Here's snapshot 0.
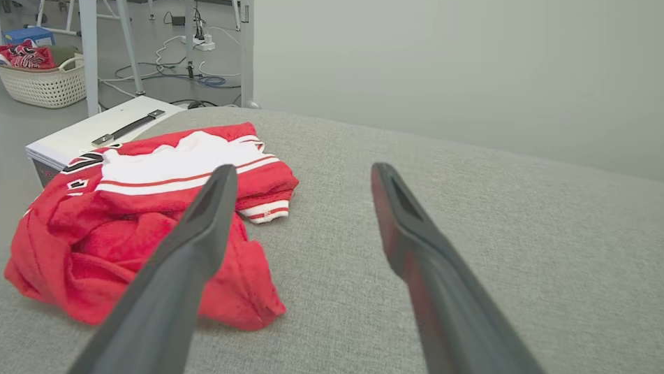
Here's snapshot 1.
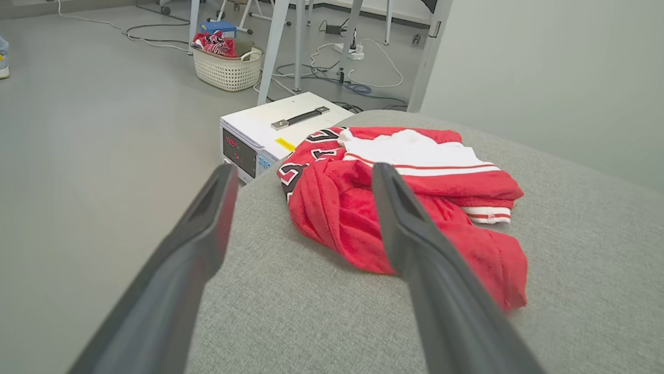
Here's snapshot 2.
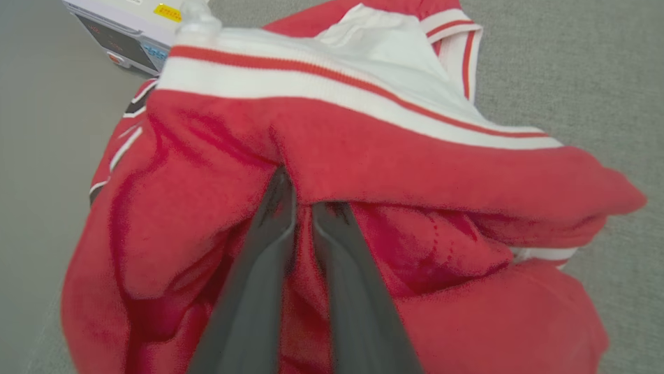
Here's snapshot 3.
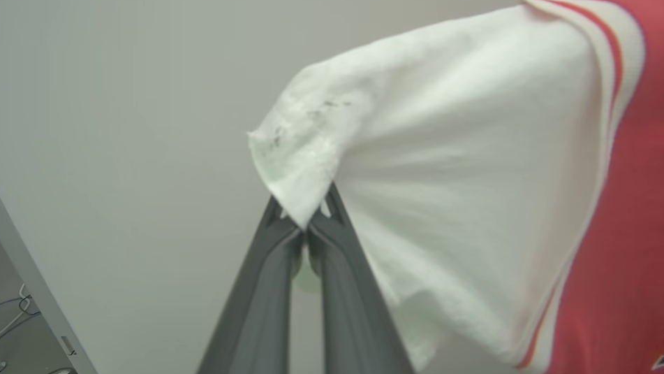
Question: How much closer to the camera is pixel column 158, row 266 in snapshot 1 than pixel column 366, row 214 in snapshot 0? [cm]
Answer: 25.9

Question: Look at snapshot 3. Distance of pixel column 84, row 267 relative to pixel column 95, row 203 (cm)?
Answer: 8.6

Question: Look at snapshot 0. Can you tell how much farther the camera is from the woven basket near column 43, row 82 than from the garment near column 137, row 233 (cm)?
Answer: 75.4

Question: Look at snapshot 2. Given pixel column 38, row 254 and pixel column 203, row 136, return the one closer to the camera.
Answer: pixel column 203, row 136

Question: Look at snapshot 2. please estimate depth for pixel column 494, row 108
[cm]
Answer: 19.3

